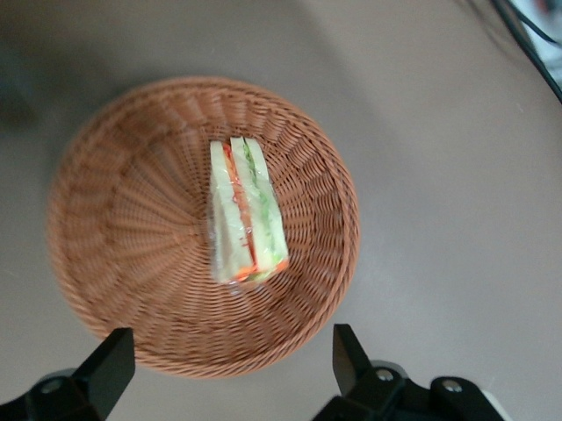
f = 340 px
Operator: Can you tell how far the point at x=320, y=358 is from the camera (inches)?
Robot: roughly 16.4 inches
Operator: Determine whether the point at x=428, y=74 is positioned at a distance of less than 9.2 inches from the camera. (yes/no)
Robot: no
Operator: The point at x=151, y=262 is how far from the camera (inches)?
Robot: roughly 14.3 inches
Operator: Which is closest to the camera between the point at x=472, y=356 and the point at x=332, y=90?
Robot: the point at x=332, y=90
Operator: What depth does the camera see the point at x=291, y=250 at (inches)?
Robot: roughly 14.7 inches
Operator: At what distance from the camera does the point at x=464, y=280 appear (inches)?
Robot: roughly 16.7 inches
